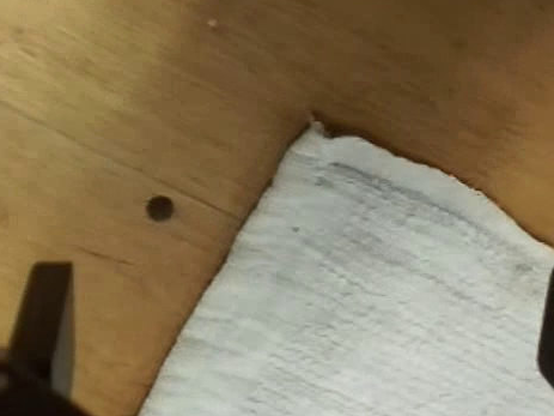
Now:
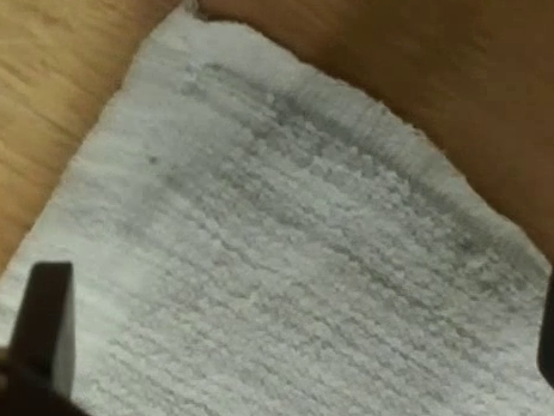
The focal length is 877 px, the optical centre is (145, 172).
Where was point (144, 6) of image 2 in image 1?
[284, 129]
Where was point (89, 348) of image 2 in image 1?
[255, 360]
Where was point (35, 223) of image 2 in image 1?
[214, 280]
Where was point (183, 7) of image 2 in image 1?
[313, 129]
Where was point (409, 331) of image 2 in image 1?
[482, 326]
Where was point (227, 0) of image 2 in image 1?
[343, 119]
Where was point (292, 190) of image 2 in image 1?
[394, 239]
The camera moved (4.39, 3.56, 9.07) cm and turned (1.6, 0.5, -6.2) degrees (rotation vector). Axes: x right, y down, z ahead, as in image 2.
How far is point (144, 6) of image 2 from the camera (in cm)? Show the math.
Same point in image 1: (284, 129)
Lens distortion: small
With the camera's turn undone = (284, 129) rotated by (-1.6, -0.5, 6.2) degrees = (279, 168)
Disparity in y = 168 − 6 = 162 px
Pixels from centre = 168 − 172 = -4 px
Depth = (focal length × move down − pixels from centre × move ahead) / disparity = (877 × 3.56 − (-4) × 9.07) / 162 = (3122.12 − (-36.28)) / 162 = 3158.4 / 162 = 19.5 cm
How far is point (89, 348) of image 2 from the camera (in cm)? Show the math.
Same point in image 1: (255, 360)
Lens distortion: small
With the camera's turn undone = (255, 360) rotated by (-1.6, -0.5, 6.2) degrees = (226, 396)
Disparity in x = 226 − 89 = 137 px
Pixels from centre = 226 − 145 = 81 px
Depth = (focal length × move right − pixels from centre × move ahead) / disparity = (877 × 4.39 − 81 × 9.07) / 137 = (3850.03 − 734.67) / 137 = 3115.36 / 137 = 22.7 cm
